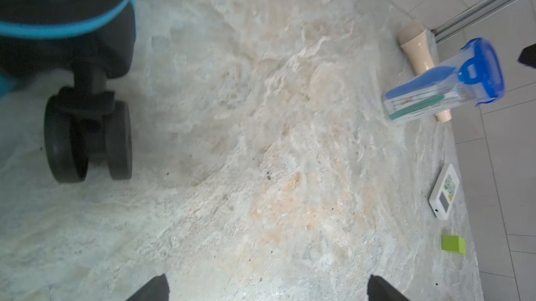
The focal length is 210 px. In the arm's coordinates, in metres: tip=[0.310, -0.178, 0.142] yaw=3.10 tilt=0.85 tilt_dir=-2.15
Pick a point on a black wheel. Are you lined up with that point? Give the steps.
Black wheel: at (86, 141)
Going straight down, the gripper lands at: (197, 251)
Error right in the image ≈ -0.087 m
Error up in the image ≈ 0.075 m
Image right, in the arm's axes = (cos(yaw), sin(yaw)) = (cos(3.10), sin(3.10)) = (-0.999, 0.042)
Image up, in the arm's axes = (-sin(yaw), cos(yaw)) = (-0.042, -0.999)
Move = error right × image right + error up × image up = -0.087 × (-0.999, 0.042) + 0.075 × (-0.042, -0.999) = (0.084, -0.079) m
Target = tip + move = (0.310, -0.178) + (0.084, -0.079) = (0.394, -0.257) m
Length of the move = √(0.084² + (-0.079)²) = 0.115 m
Lined up (within 0.02 m)? 0.115 ≥ 0.02, so no
